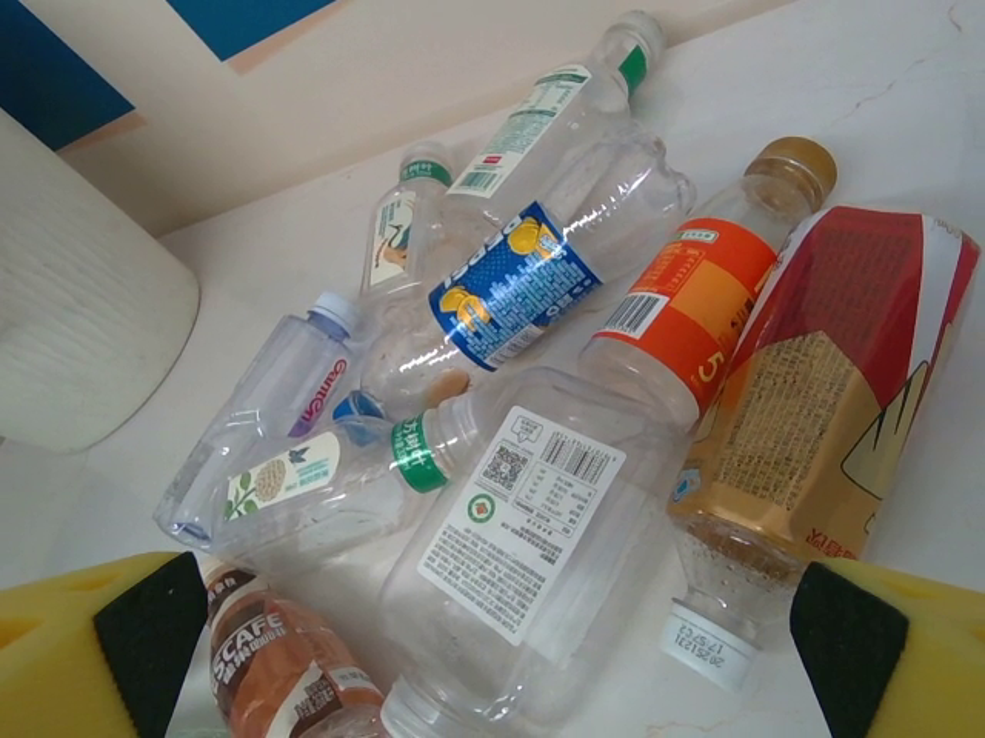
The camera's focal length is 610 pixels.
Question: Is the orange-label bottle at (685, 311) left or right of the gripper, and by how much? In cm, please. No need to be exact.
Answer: 8 cm right

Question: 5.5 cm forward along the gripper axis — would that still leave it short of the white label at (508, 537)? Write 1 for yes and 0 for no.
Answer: 1

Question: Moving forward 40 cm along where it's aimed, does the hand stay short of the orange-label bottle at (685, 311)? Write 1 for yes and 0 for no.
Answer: 0

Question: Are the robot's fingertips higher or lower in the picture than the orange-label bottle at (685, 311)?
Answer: lower

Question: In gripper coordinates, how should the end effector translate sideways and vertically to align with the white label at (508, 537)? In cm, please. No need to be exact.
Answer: 1 cm right and 10 cm down

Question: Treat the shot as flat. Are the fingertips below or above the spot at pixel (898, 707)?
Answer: above

